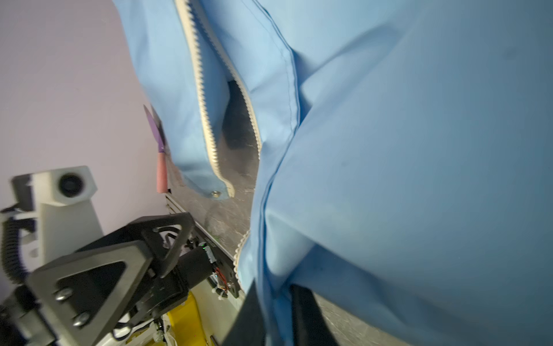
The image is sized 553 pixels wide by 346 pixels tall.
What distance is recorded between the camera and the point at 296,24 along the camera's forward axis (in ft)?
0.344

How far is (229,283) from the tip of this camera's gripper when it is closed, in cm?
32.6

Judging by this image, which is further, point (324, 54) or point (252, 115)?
point (252, 115)

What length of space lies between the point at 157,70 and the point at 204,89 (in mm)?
55

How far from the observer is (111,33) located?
475mm

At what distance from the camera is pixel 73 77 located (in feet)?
1.457

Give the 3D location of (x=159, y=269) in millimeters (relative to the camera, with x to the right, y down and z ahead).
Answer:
(-132, 105, 213)

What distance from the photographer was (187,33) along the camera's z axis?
121mm

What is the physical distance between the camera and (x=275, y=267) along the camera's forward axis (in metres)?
0.077

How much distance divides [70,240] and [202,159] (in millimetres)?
143

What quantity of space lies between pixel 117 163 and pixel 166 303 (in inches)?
15.57

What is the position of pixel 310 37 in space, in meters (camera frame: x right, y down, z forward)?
(0.017, -0.064, 0.103)

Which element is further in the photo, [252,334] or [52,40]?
[52,40]

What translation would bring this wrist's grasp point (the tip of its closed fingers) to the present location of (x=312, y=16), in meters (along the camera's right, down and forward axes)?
(0.018, -0.122, 0.004)

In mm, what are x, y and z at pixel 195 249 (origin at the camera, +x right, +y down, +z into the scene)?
(-170, 158, 397)

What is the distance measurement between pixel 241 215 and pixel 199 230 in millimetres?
223

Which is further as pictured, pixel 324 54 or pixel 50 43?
pixel 50 43

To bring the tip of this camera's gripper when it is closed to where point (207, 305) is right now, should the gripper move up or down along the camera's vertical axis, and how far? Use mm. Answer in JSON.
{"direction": "down", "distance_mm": 334}

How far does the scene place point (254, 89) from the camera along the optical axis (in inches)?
5.68

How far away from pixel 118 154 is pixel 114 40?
0.268 metres

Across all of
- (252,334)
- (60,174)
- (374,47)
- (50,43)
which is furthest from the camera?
(50,43)

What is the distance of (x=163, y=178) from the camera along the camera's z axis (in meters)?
0.514

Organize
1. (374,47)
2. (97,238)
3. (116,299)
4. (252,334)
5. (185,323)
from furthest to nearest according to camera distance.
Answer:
1. (185,323)
2. (97,238)
3. (116,299)
4. (374,47)
5. (252,334)

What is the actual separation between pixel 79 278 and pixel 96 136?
48.2 centimetres

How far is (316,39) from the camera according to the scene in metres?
0.101

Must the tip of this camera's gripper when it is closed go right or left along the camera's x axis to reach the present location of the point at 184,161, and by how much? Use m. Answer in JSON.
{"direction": "left", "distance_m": 0.092}

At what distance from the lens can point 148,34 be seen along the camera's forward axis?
0.146m
